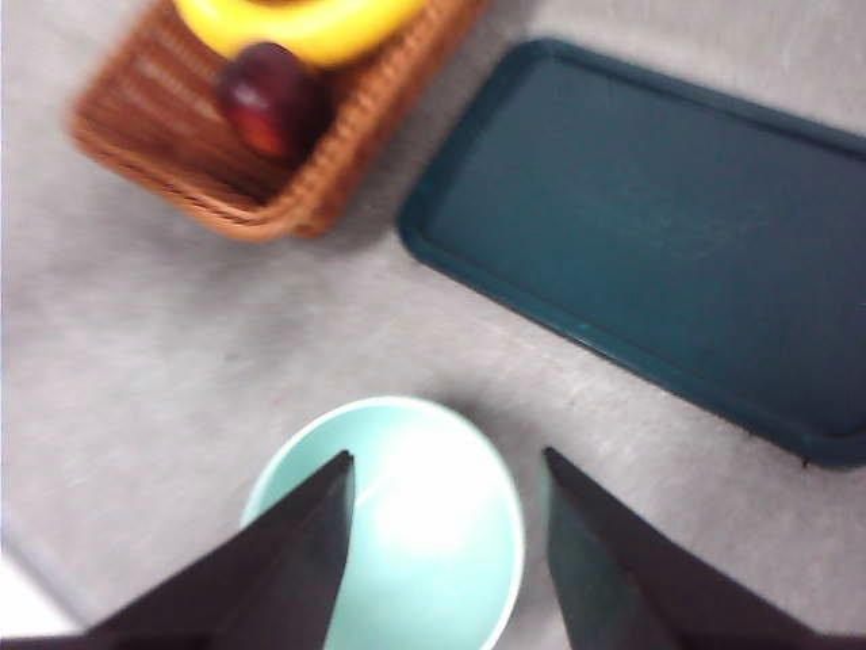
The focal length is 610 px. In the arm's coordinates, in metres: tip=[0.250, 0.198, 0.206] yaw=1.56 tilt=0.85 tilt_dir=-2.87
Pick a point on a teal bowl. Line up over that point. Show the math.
Teal bowl: at (435, 565)
Going straight down, the gripper lands at: (557, 550)
Gap right in the picture ≈ -0.058 m
Gap up in the picture ≈ -0.007 m
Picture right, in the arm's axes = (cos(yaw), sin(yaw)) = (cos(1.56), sin(1.56)) = (0.011, 1.000)
Picture up, in the arm's axes = (-sin(yaw), cos(yaw)) = (-1.000, 0.011)
Move = gap right × picture right + gap up × picture up = -0.058 × (0.011, 1.000) + (-0.007) × (-1.000, 0.011) = (0.006, -0.058) m
New position = tip + move = (0.250, 0.198) + (0.006, -0.058) = (0.256, 0.140) m
Distance to move = √(0.006² + (-0.058)²) = 0.058 m
Already lined up (within 0.02 m)? 0.058 ≥ 0.02, so no
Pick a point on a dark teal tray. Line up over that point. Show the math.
Dark teal tray: at (671, 222)
Going straight down, the gripper lands at: (557, 550)
Gap right in the picture ≈ 0.070 m
Gap up in the picture ≈ 0.159 m
Picture right, in the arm's axes = (cos(yaw), sin(yaw)) = (cos(1.56), sin(1.56)) = (0.011, 1.000)
Picture up, in the arm's axes = (-sin(yaw), cos(yaw)) = (-1.000, 0.011)
Move = gap right × picture right + gap up × picture up = 0.070 × (0.011, 1.000) + 0.159 × (-1.000, 0.011) = (-0.158, 0.072) m
New position = tip + move = (0.250, 0.198) + (-0.158, 0.072) = (0.092, 0.270) m
Distance to move = √((-0.158)² + 0.072²) = 0.174 m
Already lined up (within 0.02 m)? 0.174 ≥ 0.02, so no
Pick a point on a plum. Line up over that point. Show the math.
Plum: at (275, 100)
Going straight down, the gripper lands at: (557, 550)
Gap right in the picture ≈ -0.131 m
Gap up in the picture ≈ 0.231 m
Picture right, in the arm's axes = (cos(yaw), sin(yaw)) = (cos(1.56), sin(1.56)) = (0.011, 1.000)
Picture up, in the arm's axes = (-sin(yaw), cos(yaw)) = (-1.000, 0.011)
Move = gap right × picture right + gap up × picture up = -0.131 × (0.011, 1.000) + 0.231 × (-1.000, 0.011) = (-0.232, -0.128) m
New position = tip + move = (0.250, 0.198) + (-0.232, -0.128) = (0.018, 0.070) m
Distance to move = √((-0.232)² + (-0.128)²) = 0.265 m
Already lined up (within 0.02 m)? 0.265 ≥ 0.02, so no
